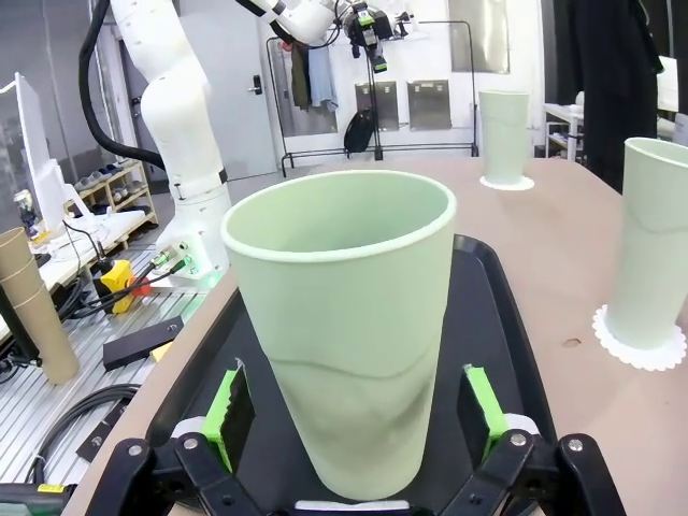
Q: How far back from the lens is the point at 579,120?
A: About 235.2 centimetres
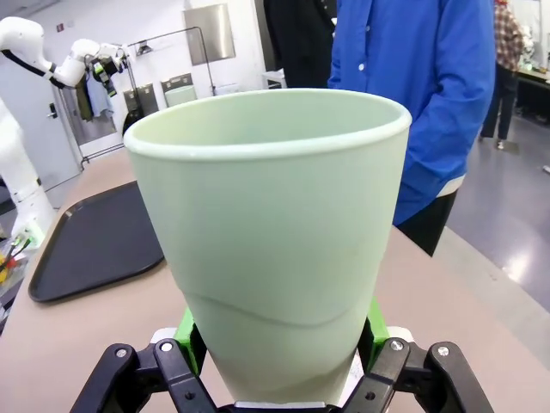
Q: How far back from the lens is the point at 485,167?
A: About 242.5 centimetres
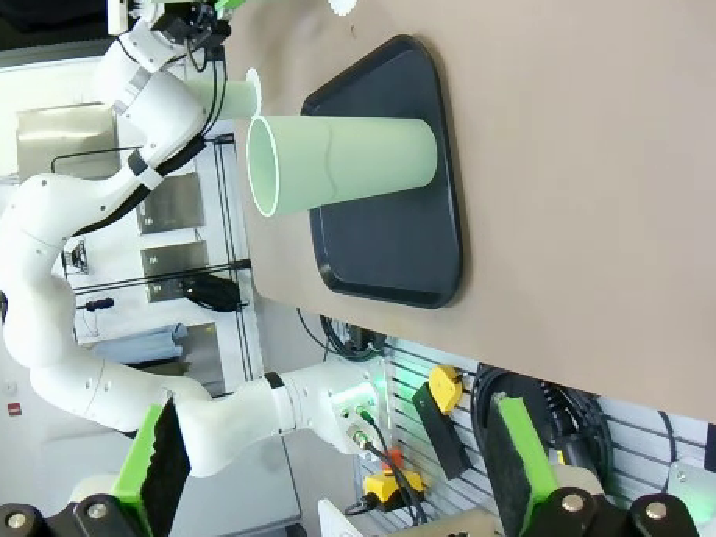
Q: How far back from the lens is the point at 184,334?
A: About 406.8 centimetres
